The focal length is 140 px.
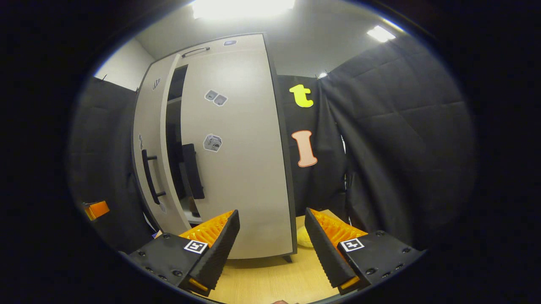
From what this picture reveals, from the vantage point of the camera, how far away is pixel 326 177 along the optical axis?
101.1 centimetres

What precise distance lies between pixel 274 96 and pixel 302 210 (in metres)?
0.993

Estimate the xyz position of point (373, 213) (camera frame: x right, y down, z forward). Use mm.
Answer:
(691, 449, 643)

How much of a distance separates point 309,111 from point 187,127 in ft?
3.504

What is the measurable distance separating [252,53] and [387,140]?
79.9 centimetres

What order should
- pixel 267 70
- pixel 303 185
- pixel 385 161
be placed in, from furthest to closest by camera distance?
pixel 303 185
pixel 385 161
pixel 267 70

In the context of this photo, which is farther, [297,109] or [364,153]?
[297,109]

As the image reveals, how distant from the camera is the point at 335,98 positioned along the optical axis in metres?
0.992

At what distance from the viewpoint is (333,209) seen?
0.970 metres

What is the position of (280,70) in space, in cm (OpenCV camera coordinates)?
(8.8, -98.8, 114.0)

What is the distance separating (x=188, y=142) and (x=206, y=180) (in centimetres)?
9.9

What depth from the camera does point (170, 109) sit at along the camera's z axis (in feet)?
1.201

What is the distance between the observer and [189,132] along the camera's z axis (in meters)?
0.243

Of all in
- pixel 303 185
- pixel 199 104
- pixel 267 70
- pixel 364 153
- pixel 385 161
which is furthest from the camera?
pixel 303 185

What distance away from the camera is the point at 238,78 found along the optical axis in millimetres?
276

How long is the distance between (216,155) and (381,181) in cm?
87.3

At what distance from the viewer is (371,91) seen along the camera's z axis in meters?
0.597

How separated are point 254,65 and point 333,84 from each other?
1015mm

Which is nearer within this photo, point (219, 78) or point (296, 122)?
point (219, 78)

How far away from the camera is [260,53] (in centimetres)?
29.2

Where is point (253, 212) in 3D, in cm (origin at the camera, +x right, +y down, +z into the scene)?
(-4.4, 16.3, 31.3)

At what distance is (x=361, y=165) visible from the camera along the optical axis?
2.588 ft

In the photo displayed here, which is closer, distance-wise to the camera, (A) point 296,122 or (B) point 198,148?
(B) point 198,148
